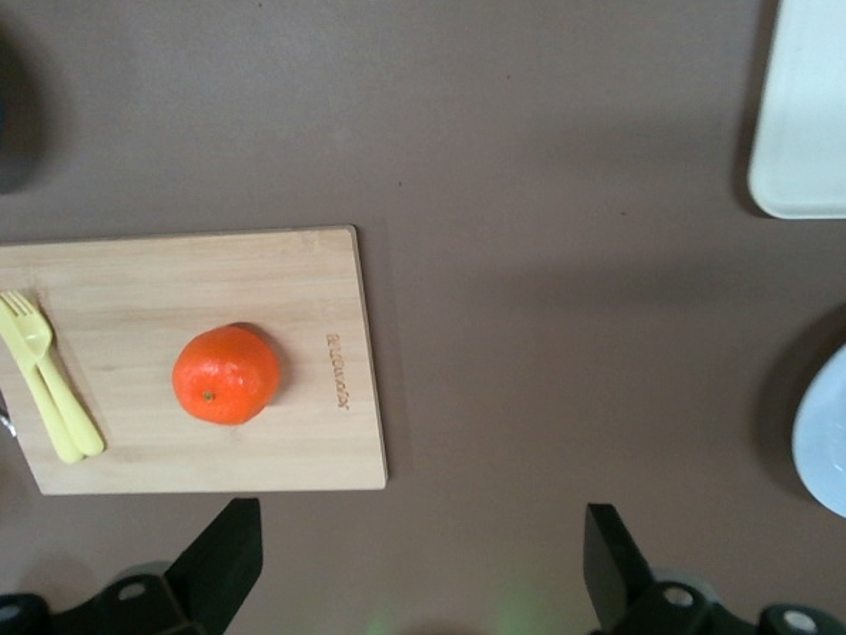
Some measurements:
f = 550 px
Which side of the orange at (227,372) is its near side to the gripper, right or left, as the camera sees it? -> Right.
To close the horizontal gap between the orange at (227,372) and the gripper by moving only the gripper, should it be shifted right or left? -> Left.
